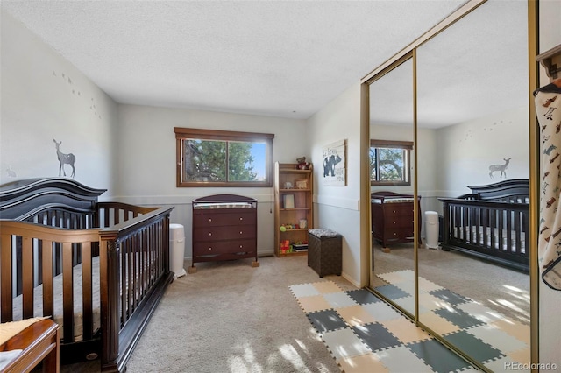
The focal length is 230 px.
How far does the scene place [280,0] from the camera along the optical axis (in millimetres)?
1517

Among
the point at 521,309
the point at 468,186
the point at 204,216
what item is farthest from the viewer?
the point at 204,216

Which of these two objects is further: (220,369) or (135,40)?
(135,40)

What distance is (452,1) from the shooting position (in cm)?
153

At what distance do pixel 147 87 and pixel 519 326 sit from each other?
398 cm

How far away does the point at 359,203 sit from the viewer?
2695 millimetres

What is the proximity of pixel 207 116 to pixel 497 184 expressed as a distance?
3.67 m

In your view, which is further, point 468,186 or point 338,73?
point 338,73

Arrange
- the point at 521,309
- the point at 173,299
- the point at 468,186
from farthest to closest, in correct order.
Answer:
the point at 173,299 → the point at 468,186 → the point at 521,309

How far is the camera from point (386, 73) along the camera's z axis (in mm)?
2373

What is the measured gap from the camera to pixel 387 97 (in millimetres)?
2416

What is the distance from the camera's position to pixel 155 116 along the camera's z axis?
3596mm

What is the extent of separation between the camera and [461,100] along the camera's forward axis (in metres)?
1.76

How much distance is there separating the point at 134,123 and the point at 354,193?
339cm

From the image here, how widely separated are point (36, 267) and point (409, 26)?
347 cm

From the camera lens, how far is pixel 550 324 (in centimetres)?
117

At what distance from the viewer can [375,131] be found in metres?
2.54

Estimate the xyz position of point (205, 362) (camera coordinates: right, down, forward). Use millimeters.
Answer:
(-506, 1193, 1550)

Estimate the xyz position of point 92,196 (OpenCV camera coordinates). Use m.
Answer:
(-2.15, 0.12, 2.62)

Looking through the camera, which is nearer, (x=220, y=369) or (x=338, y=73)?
(x=220, y=369)

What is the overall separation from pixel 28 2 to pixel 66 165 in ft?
4.45

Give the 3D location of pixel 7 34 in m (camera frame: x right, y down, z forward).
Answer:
(-1.95, -1.09, 1.64)

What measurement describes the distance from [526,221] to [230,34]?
7.80 feet
